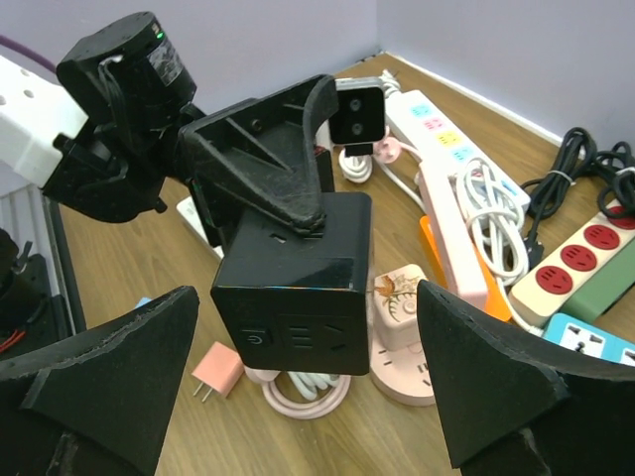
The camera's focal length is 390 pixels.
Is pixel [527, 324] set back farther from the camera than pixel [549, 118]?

nope

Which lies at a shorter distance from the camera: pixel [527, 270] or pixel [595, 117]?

pixel [527, 270]

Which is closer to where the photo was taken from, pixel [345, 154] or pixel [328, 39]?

pixel [345, 154]

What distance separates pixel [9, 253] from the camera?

about 17in

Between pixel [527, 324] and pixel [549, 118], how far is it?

about 15in

